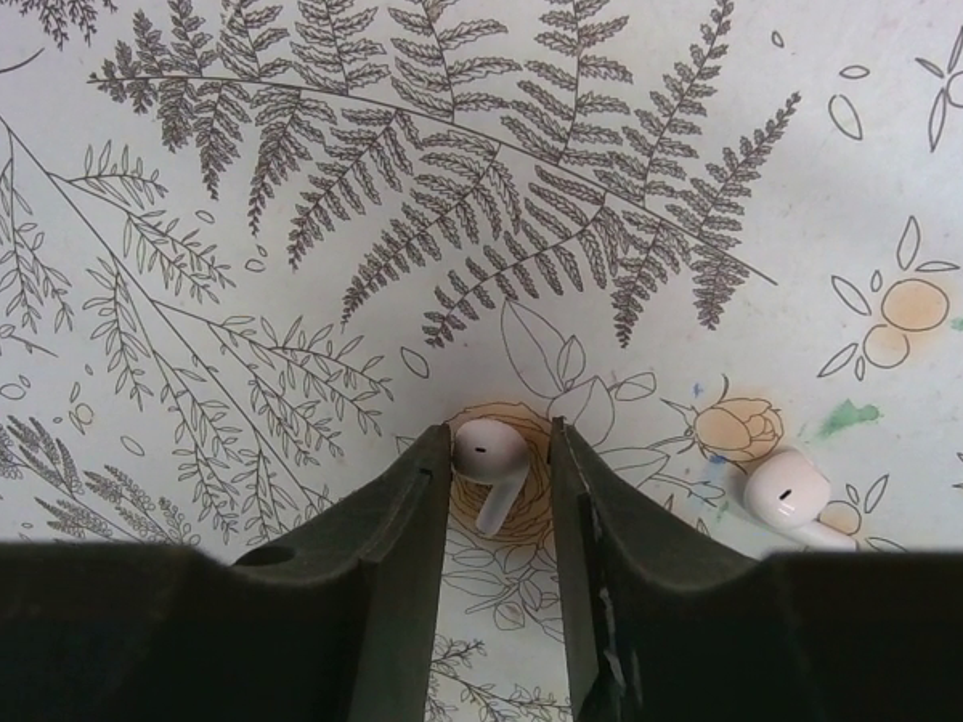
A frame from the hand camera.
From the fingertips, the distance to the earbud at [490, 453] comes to 0.4 centimetres.
